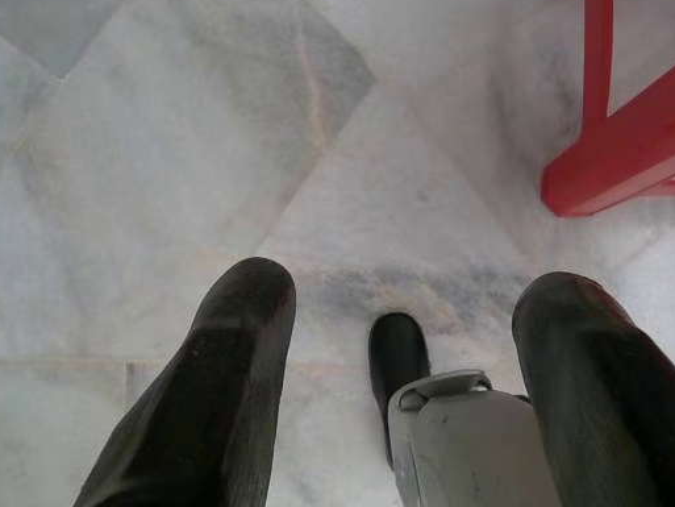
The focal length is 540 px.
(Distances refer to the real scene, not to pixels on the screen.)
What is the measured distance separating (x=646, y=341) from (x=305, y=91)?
645mm

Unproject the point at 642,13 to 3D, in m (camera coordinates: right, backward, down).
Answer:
(0.378, -0.648, -0.297)

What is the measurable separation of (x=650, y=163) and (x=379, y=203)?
304 mm

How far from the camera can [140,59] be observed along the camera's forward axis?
69.7 cm

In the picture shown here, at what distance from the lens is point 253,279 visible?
93 millimetres

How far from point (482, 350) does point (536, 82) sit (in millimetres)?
338

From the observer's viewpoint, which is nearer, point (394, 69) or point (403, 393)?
point (403, 393)

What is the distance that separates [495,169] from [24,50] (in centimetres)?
61.4

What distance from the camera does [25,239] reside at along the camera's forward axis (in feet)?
2.29

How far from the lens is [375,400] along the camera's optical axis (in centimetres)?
64.4

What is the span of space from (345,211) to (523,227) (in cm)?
21.8

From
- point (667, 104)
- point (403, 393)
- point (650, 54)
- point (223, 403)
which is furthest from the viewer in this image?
point (650, 54)

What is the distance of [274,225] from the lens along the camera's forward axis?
26.30 inches

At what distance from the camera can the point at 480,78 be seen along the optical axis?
2.160 feet

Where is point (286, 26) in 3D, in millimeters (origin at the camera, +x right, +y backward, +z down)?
(-64, -683, -283)

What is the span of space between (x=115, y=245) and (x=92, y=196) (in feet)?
0.22

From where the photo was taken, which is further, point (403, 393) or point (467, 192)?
point (467, 192)

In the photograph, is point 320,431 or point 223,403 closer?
point 223,403

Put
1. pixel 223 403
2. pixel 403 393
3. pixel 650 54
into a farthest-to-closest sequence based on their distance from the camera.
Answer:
pixel 650 54 > pixel 403 393 > pixel 223 403

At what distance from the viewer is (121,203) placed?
0.69 meters

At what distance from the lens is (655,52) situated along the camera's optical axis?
64.3cm

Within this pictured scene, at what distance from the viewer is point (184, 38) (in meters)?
0.69

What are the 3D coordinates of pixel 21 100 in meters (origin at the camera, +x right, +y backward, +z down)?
(-0.400, -0.707, -0.193)
